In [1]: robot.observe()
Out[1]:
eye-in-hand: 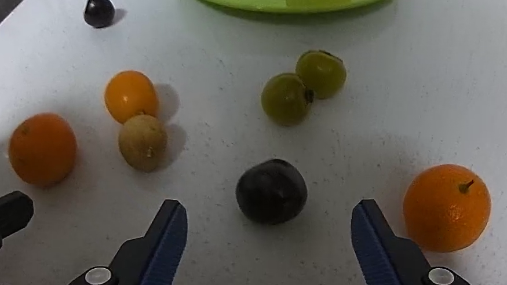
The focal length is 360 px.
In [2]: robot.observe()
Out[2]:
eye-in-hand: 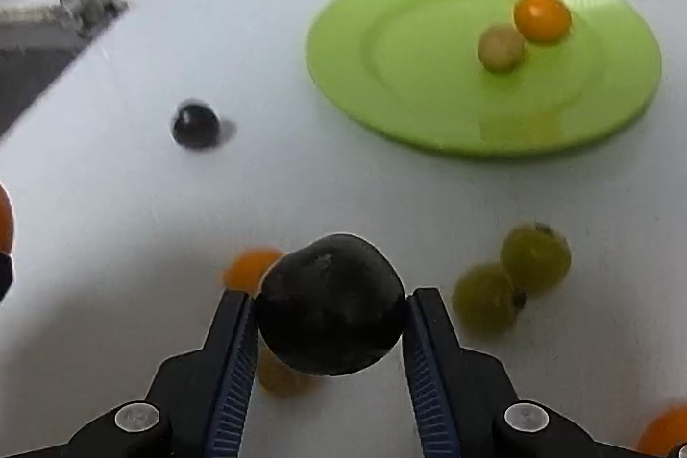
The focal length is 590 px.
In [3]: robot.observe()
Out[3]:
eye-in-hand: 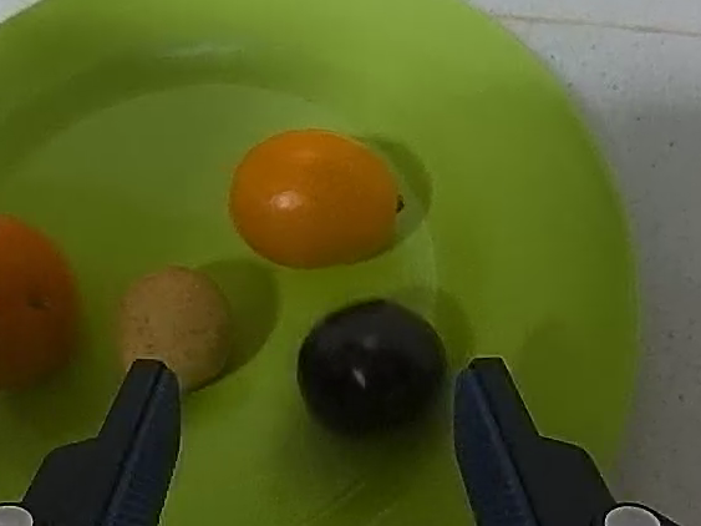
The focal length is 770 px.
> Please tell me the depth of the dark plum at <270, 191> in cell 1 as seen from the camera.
about 5.7in
